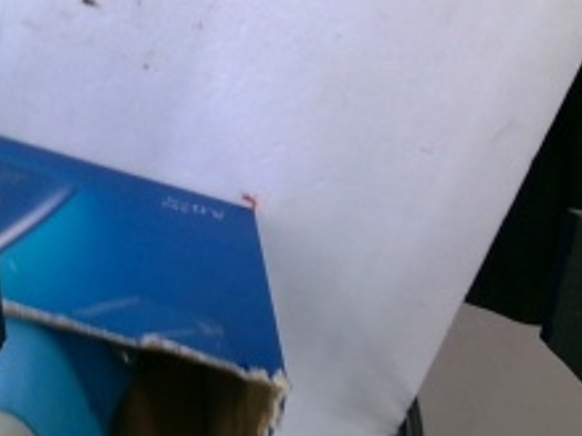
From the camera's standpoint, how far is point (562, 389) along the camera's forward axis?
1.183m

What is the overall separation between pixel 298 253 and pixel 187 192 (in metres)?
0.075

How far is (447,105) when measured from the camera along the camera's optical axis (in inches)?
12.79

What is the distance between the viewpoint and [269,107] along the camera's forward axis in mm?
311

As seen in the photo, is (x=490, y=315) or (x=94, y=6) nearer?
(x=94, y=6)

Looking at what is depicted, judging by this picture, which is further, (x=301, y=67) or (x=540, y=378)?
(x=540, y=378)

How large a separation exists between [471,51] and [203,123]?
0.146 metres

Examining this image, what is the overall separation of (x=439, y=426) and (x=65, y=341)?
3.736 feet

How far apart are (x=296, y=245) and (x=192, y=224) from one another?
0.284 ft

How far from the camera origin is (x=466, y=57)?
318 millimetres

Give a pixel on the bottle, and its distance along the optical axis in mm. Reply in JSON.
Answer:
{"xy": [57, 416], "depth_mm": 163}

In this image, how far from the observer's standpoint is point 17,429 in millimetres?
152

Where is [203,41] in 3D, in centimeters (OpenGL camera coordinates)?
(-4.6, 9.1, -29.5)

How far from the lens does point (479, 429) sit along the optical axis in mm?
1198

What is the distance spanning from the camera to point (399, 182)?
0.336 meters

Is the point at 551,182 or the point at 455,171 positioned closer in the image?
the point at 455,171

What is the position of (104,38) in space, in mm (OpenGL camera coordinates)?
(-96, 92, -287)

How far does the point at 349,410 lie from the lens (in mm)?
384
